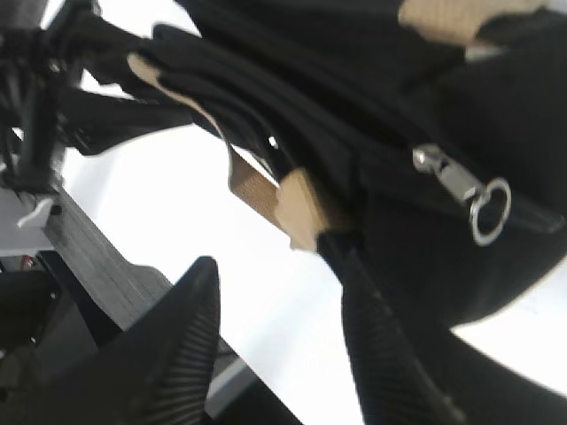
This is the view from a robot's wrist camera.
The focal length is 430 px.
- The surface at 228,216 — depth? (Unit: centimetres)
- 41.7 centimetres
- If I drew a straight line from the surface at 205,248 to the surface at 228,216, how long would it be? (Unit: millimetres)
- 44 millimetres
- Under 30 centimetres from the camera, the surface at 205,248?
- no
